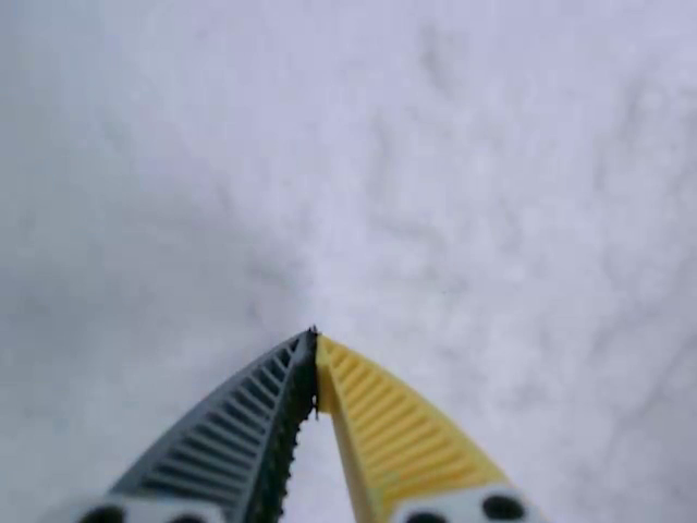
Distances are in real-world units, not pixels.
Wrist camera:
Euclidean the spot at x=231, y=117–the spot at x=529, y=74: 7 centimetres
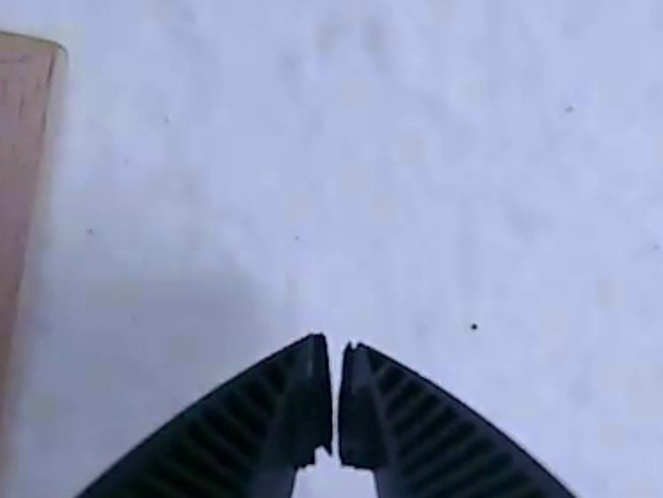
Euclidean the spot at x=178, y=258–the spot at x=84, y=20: 5 centimetres
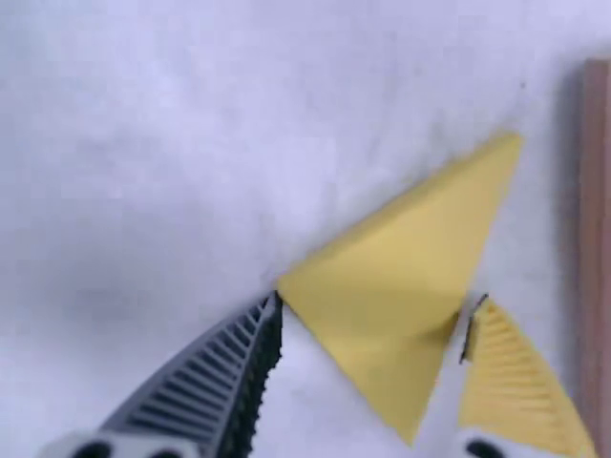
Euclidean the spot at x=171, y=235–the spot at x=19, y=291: 5 centimetres
